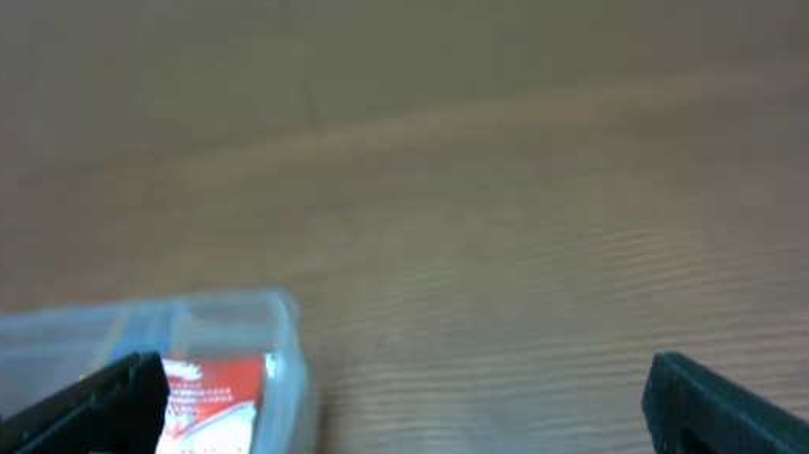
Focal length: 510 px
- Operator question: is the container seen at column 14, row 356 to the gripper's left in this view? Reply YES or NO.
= YES
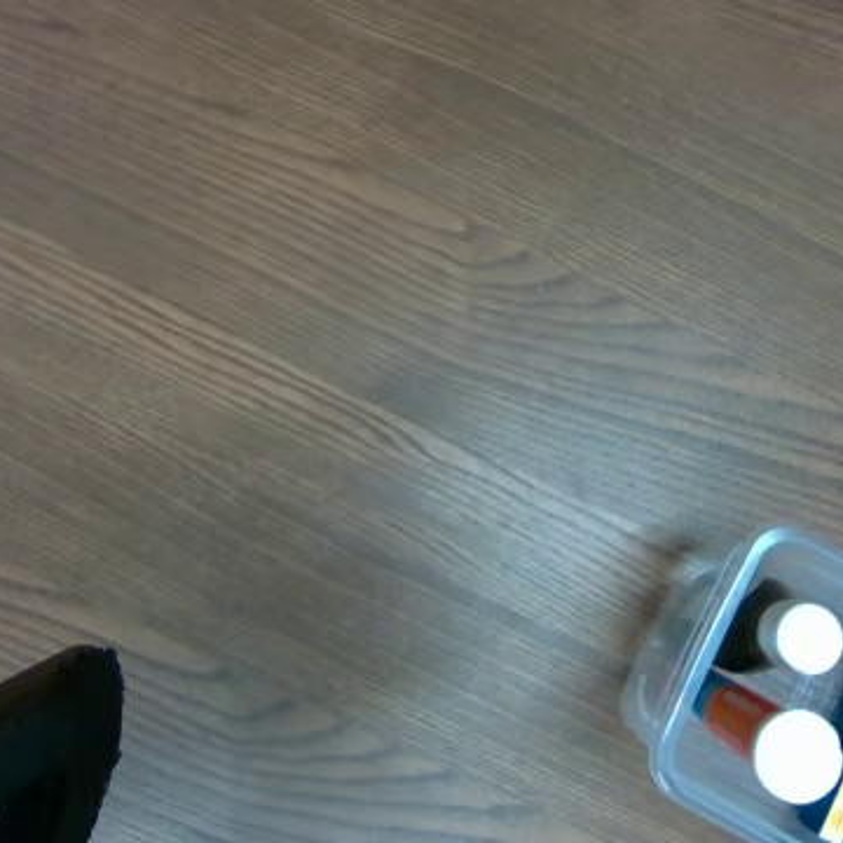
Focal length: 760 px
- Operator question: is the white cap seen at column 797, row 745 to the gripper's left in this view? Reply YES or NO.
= NO
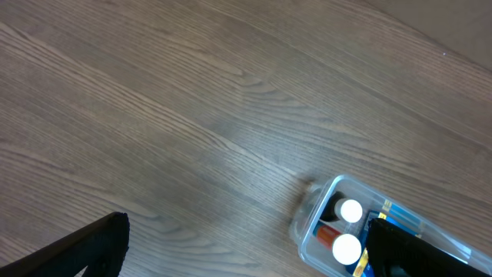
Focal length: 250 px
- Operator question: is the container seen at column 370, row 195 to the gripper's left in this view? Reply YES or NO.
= NO
